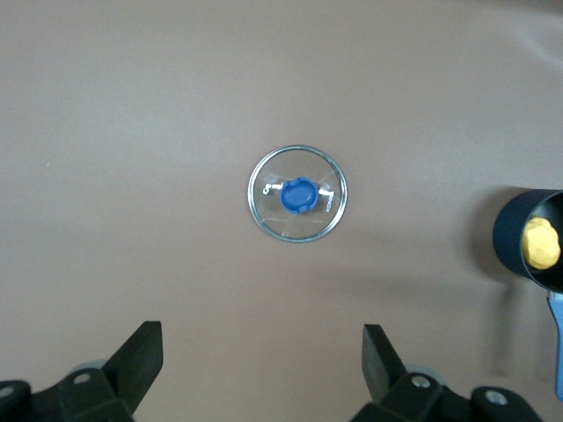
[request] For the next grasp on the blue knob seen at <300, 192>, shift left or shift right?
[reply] right
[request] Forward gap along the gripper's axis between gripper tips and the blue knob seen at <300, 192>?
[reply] 400 millimetres
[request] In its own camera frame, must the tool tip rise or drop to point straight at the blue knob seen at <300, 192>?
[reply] up
